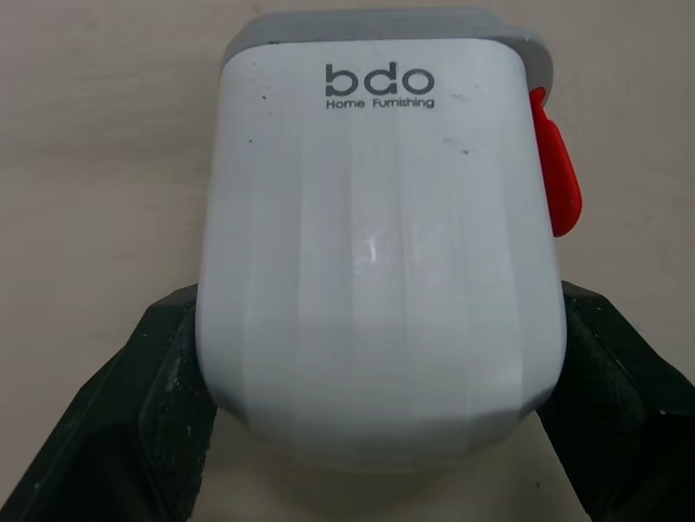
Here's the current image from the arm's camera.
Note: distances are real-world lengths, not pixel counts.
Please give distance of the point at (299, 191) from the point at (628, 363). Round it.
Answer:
0.06 m
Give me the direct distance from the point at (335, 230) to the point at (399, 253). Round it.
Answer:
0.01 m
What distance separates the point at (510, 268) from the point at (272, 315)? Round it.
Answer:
0.04 m
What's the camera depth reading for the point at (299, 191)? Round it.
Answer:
0.07 m
